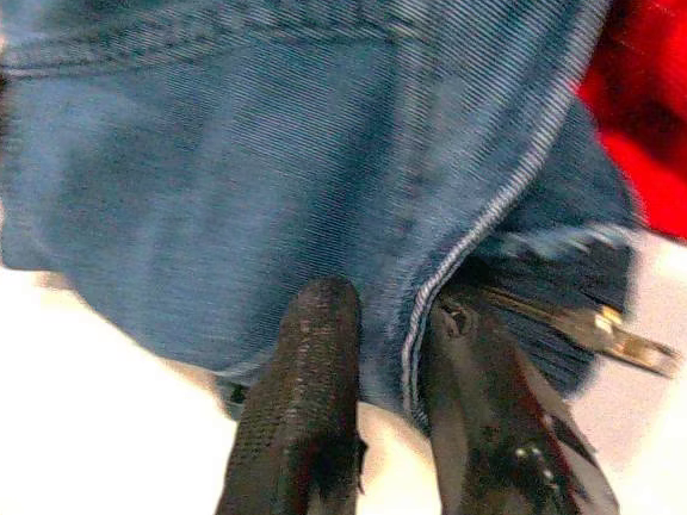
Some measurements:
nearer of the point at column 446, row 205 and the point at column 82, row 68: The point at column 446, row 205.
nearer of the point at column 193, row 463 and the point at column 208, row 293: The point at column 208, row 293.
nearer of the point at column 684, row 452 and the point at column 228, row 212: The point at column 684, row 452.
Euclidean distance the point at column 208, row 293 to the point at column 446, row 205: 60 mm.
